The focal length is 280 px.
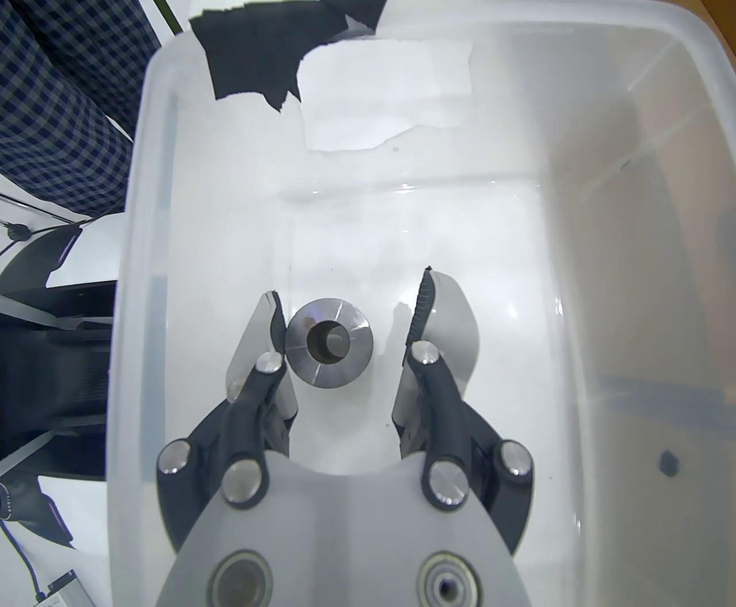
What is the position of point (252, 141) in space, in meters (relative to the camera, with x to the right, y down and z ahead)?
(-0.052, -0.073, 0.133)

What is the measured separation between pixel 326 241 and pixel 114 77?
0.592 m

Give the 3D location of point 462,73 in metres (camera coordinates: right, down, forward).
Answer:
(0.042, -0.087, 0.106)

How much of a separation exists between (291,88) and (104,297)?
0.568 meters

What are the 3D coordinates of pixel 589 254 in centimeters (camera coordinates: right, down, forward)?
(12.7, -1.9, 14.2)

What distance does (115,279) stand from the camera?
1.441ft

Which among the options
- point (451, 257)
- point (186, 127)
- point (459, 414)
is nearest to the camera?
point (459, 414)

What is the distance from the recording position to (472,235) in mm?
168

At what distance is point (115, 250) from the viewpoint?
1.487 feet

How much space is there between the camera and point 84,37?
0.364 metres

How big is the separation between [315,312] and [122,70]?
640mm

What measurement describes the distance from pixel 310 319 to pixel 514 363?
12.4 centimetres

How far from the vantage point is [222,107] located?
111 mm

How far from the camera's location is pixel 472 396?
155mm

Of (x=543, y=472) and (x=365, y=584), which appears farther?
(x=543, y=472)

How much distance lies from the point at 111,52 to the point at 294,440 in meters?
0.650

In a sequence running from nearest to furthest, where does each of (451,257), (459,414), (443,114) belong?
(459,414)
(443,114)
(451,257)

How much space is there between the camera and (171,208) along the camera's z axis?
0.320 feet

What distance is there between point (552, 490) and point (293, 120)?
23.8 centimetres

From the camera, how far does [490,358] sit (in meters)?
0.157

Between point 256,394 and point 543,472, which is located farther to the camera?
point 543,472

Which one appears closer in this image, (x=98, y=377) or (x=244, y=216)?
(x=244, y=216)

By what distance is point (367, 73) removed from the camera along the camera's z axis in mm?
104
